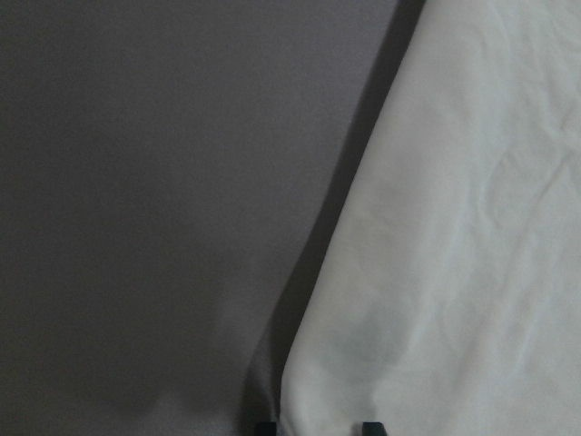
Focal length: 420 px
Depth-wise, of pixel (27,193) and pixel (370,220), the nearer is pixel (27,193).
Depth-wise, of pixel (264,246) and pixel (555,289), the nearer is pixel (264,246).
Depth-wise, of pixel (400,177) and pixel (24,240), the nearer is pixel (24,240).
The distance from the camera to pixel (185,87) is fourteen centimetres.
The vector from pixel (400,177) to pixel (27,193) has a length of twelve centimetres.
